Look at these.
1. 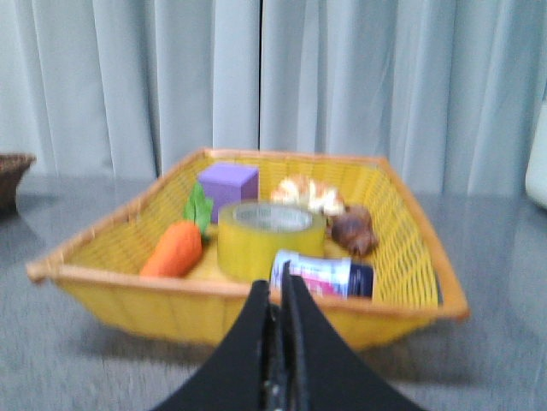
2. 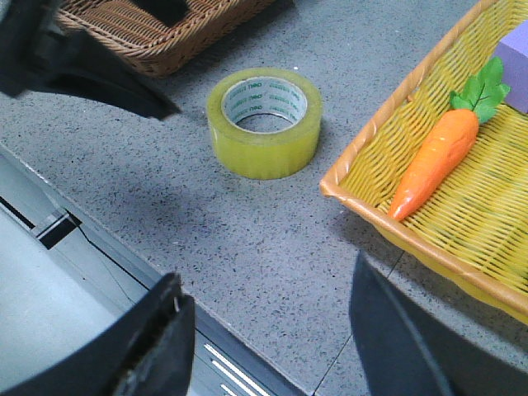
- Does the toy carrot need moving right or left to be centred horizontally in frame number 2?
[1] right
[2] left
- 2
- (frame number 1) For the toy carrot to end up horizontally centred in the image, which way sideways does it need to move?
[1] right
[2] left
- 1
